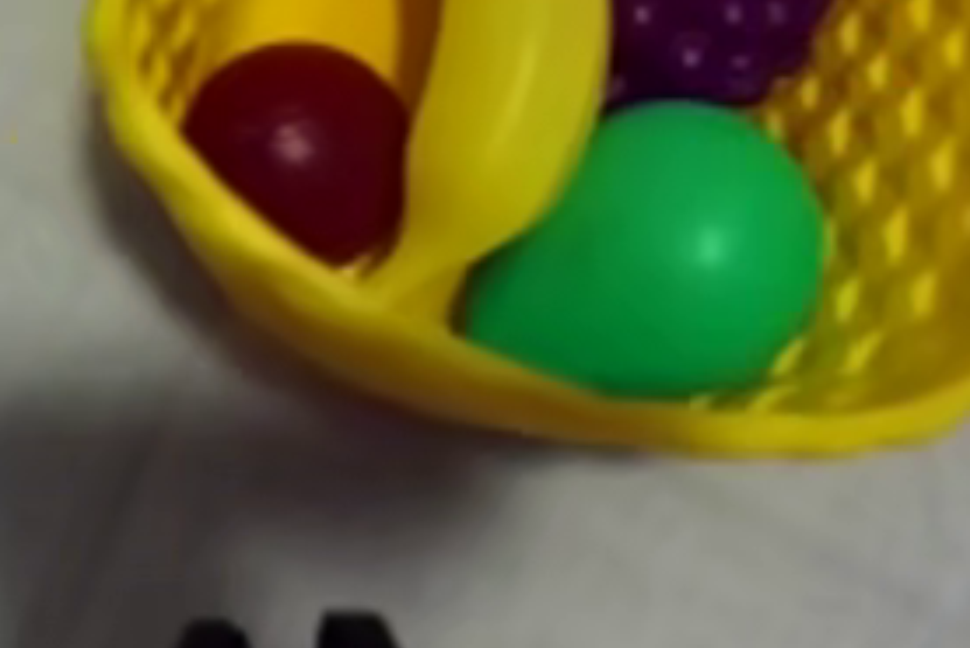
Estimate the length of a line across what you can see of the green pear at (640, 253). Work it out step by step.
Actual size ≈ 5.2 cm
Edges: (564, 188), (771, 366)
Size in pixels = √((771 - 564)² + (366 - 188)²) = 273 px
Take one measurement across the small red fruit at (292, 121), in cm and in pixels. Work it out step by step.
Actual size ≈ 4.3 cm
Edges: (231, 60), (397, 226)
Size in pixels = √((397 - 231)² + (226 - 60)²) = 235 px
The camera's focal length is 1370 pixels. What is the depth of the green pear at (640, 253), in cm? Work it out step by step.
Depth = focal length · actual size / size in pixels = 1370 · 5.2 / 273 = 26.1 cm
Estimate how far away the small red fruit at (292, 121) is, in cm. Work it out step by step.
Depth = focal length · actual size / size in pixels = 1370 · 4.3 / 235 = 25.1 cm
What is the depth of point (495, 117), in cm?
24.3
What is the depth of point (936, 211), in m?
0.26
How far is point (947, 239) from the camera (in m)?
0.26
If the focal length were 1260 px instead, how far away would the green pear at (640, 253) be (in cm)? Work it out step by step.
Depth = focal length · actual size / size in pixels = 1260 · 5.2 / 273 = 24.0 cm
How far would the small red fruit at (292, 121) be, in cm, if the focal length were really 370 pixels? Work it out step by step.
Depth = focal length · actual size / size in pixels = 370 · 4.3 / 235 = 6.8 cm
